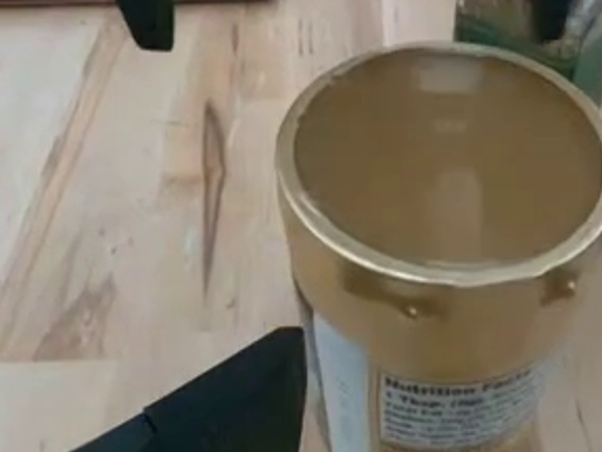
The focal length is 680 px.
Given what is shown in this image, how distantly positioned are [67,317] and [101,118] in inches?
3.81

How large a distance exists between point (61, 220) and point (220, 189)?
5.7 cm

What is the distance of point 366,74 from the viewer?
12.6 cm

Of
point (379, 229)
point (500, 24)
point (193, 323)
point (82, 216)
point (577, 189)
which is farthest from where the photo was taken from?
point (82, 216)

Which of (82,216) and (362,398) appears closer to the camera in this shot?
(362,398)

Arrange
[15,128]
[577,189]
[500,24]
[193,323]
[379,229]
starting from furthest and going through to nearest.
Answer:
[15,128], [193,323], [500,24], [379,229], [577,189]

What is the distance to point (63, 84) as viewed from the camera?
31.1 cm

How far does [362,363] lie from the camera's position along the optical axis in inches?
4.52

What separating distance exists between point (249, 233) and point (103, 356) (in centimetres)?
6.3

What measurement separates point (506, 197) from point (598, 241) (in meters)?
0.029

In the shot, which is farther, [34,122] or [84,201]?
[34,122]

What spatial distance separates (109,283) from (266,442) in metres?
0.158

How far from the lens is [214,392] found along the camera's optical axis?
0.265 ft

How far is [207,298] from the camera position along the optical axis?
0.231 metres

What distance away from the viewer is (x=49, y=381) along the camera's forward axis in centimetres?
21.7

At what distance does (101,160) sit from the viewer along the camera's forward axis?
0.278 metres

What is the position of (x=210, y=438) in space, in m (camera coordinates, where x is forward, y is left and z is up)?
(0.074, 0.009, -0.023)

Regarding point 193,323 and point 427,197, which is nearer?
point 427,197

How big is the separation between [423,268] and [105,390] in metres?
0.146

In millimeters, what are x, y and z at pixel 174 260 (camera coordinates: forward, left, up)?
(243, 42, -12)

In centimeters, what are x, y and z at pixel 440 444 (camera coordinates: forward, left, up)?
(12.7, -2.7, -4.2)

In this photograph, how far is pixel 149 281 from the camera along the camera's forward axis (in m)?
0.238

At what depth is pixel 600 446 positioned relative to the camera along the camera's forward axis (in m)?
0.184
